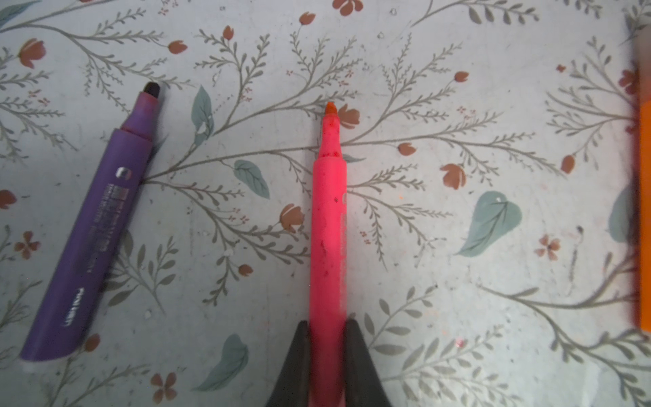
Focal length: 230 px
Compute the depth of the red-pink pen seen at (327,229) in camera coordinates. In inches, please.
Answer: approximately 3.6 in
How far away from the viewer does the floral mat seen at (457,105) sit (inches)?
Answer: approximately 4.3 in
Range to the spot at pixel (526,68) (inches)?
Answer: approximately 4.4 in
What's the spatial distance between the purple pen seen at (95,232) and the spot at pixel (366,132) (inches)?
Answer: approximately 5.0 in
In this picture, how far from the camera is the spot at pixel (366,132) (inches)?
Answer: approximately 4.3 in
